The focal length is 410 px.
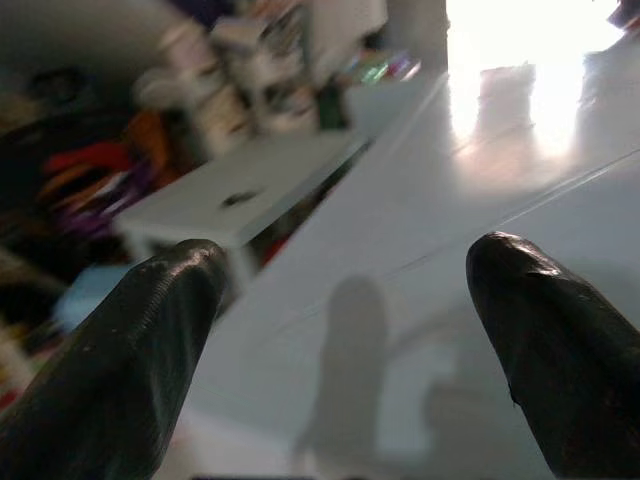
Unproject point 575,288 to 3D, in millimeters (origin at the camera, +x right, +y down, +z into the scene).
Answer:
(44, 9, 71)

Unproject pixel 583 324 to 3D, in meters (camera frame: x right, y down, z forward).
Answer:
(0.042, 0.014, 0.064)

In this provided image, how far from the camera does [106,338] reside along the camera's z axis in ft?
0.206

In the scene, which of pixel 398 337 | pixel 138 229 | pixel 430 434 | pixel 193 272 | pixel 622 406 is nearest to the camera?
pixel 622 406

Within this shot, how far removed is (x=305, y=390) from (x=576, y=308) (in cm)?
11.4

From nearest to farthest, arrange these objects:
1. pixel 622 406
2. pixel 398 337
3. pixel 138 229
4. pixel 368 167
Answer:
pixel 622 406 < pixel 398 337 < pixel 368 167 < pixel 138 229

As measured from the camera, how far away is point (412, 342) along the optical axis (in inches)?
6.41

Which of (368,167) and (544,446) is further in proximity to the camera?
(368,167)

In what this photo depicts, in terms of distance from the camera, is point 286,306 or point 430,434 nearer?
point 430,434

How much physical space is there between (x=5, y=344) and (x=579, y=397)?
4.088ft

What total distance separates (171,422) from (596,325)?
0.076m

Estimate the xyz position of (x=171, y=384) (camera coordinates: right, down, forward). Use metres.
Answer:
(-0.028, 0.027, 0.075)

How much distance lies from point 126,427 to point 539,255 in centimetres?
8.3

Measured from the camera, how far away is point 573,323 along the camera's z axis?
65mm

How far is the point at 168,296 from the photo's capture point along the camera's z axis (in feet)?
0.238

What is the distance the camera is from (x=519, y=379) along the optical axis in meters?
0.080

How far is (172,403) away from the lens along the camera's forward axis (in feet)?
0.249

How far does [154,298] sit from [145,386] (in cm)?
1.4

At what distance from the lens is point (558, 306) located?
6.8 centimetres

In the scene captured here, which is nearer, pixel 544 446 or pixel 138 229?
pixel 544 446

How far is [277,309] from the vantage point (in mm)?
202

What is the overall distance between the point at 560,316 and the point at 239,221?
864 mm

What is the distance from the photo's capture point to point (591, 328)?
0.063m
